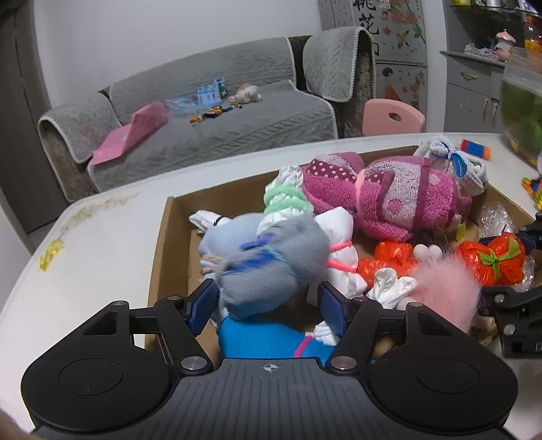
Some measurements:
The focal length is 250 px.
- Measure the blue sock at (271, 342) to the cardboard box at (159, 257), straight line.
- 115 mm
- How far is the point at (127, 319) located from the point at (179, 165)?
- 1045 mm
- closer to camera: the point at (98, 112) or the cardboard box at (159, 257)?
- the cardboard box at (159, 257)
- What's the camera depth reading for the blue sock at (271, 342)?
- 115 mm
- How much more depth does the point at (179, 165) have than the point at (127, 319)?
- 936 mm
